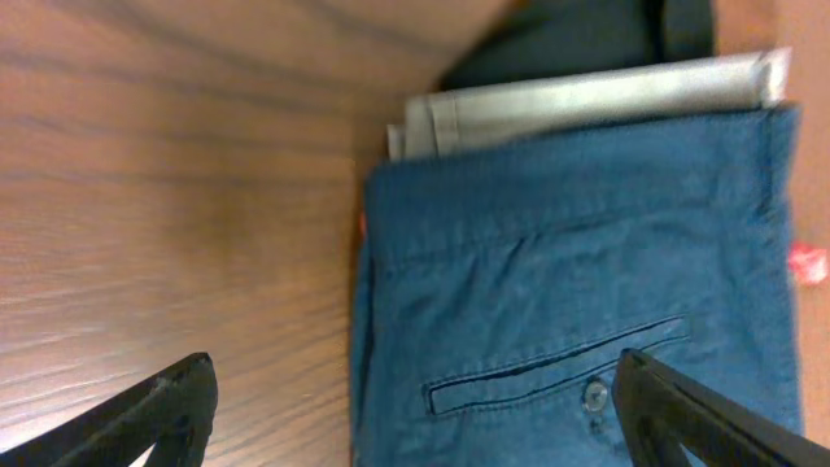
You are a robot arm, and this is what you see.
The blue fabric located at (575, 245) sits 4.9 inches from the gripper's fingertips.
